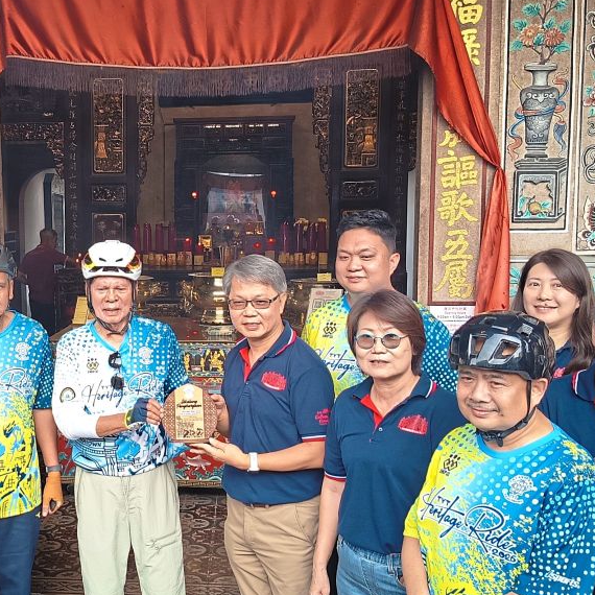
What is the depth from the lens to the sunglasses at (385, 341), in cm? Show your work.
Edge pixels: (354, 337), (407, 337)
Real size across the view ≈ 14.1 cm
Apparent size = 407 − 354 = 53 px
Focal length ≈ 900 px
Distance = focal length × real size ÷ apparent size = 900 × 14.1 ÷ 53 = 239.4 cm
